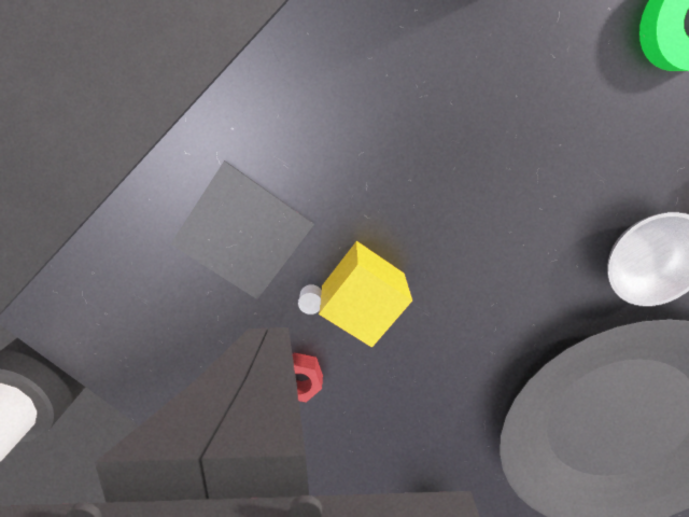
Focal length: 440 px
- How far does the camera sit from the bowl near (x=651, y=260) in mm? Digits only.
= 385
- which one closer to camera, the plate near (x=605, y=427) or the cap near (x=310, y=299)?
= cap
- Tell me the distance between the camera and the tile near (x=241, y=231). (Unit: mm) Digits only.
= 377
